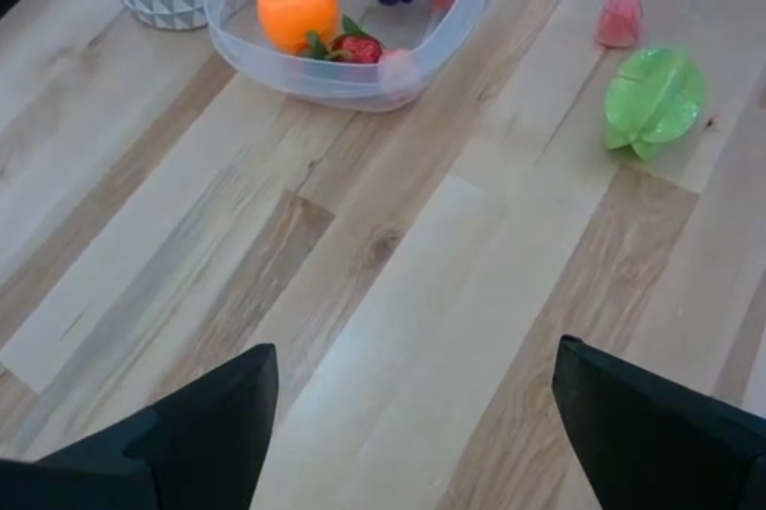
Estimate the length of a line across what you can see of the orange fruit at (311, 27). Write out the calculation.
Actual size: about 4.8 cm
Edge pixels: (262, 27), (338, 27)
Size in the image = 338 - 262 = 76 px
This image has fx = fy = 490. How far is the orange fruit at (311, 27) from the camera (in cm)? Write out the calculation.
Depth = focal length * actual size / size in the image = 490 * 4.8 / 76 = 30.9 cm
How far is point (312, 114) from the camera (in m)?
0.335
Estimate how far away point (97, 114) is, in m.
0.359
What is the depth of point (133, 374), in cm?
28.2
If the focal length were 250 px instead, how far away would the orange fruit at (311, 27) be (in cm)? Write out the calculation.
Depth = focal length * actual size / size in the image = 250 * 4.8 / 76 = 15.8 cm
